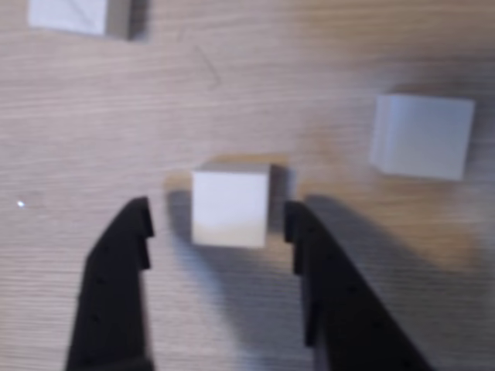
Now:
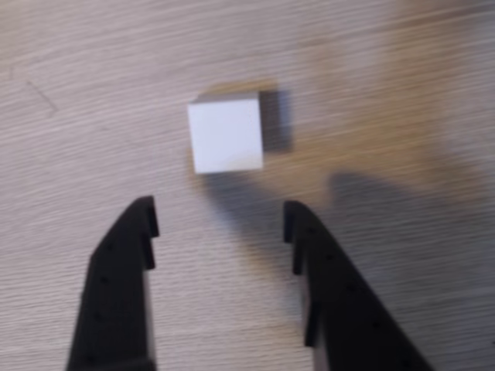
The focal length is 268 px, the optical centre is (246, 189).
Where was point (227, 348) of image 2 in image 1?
out of view
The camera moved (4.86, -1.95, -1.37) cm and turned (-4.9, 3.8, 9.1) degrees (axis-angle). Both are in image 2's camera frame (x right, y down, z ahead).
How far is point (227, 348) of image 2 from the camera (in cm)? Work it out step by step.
Match in image 1: out of view, so can't triangulate
Depth by eye ≈ 16.1 cm
